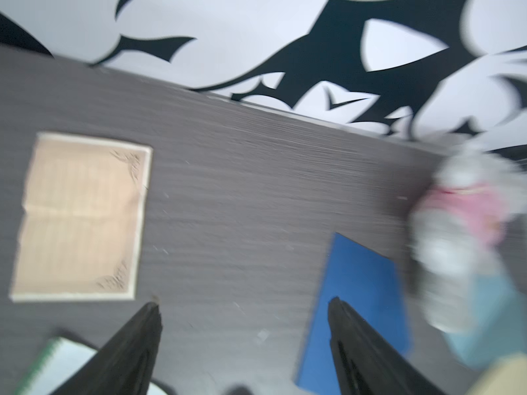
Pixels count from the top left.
Along the approach direction, how far must the gripper still advance to reach the paper at (89,174)? -> Something like 204 mm.
With respect to the gripper, is the paper at (89,174) located on the left or on the right? -> Left, no doubt.
